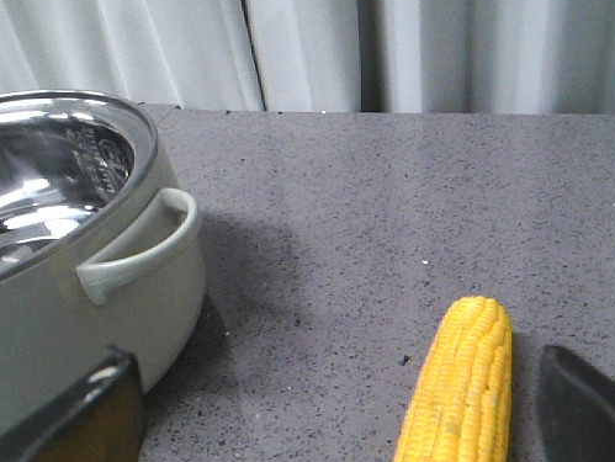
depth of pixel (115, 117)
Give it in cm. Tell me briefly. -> Estimated at 40.1 centimeters.
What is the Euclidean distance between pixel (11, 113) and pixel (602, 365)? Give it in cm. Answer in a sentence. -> My estimate is 42.3 centimeters.
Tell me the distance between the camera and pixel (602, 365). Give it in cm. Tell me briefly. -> 35.0 centimeters.
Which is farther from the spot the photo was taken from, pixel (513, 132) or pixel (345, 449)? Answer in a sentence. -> Pixel (513, 132) is deeper.
